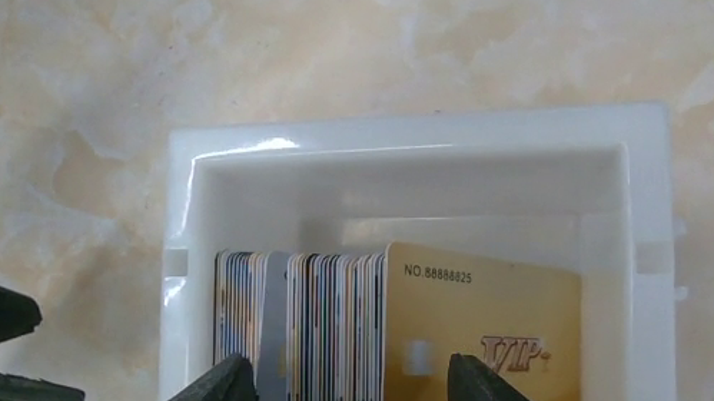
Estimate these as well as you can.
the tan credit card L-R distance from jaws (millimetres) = 37 right
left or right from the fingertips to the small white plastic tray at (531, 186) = right
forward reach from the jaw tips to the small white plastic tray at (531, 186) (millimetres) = 40
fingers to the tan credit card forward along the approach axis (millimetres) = 24
